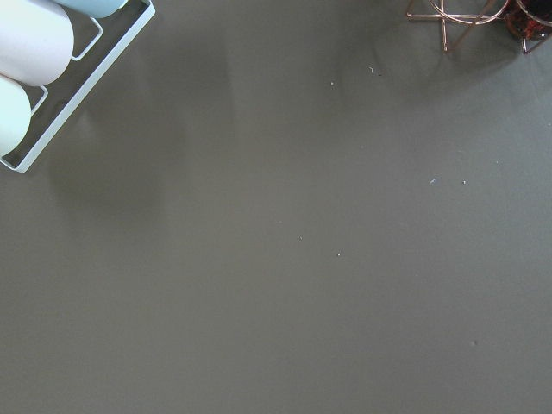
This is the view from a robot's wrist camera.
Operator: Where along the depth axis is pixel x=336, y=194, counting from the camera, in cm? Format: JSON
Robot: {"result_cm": 41.6}
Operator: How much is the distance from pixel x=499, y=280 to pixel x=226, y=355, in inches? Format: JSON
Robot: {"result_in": 11.3}
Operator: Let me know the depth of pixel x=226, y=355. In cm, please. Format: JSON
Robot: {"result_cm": 39.3}
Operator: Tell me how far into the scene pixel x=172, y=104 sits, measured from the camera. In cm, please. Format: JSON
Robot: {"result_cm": 42.4}
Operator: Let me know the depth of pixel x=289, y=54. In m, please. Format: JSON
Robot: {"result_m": 0.434}
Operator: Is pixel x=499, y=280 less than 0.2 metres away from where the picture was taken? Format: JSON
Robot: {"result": false}
